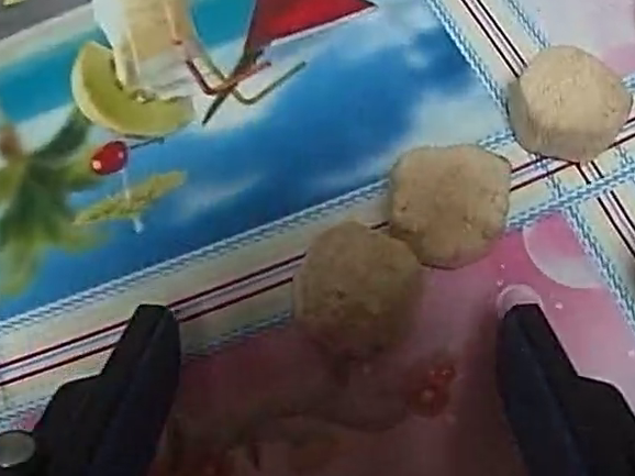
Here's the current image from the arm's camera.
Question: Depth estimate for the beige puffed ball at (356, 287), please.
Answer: 121 mm

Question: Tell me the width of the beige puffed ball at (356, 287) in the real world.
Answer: 23 mm

